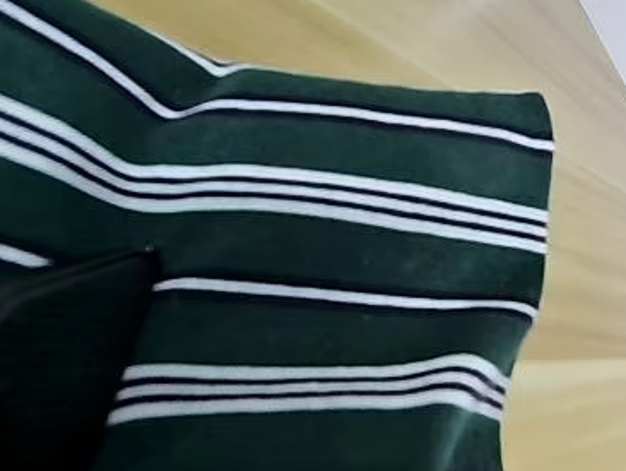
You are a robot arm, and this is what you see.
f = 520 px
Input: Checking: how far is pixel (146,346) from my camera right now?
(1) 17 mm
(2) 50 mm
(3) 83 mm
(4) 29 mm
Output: (3) 83 mm
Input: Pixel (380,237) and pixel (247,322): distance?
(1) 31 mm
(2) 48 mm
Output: (2) 48 mm
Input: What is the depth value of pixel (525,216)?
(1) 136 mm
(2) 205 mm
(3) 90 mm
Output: (1) 136 mm
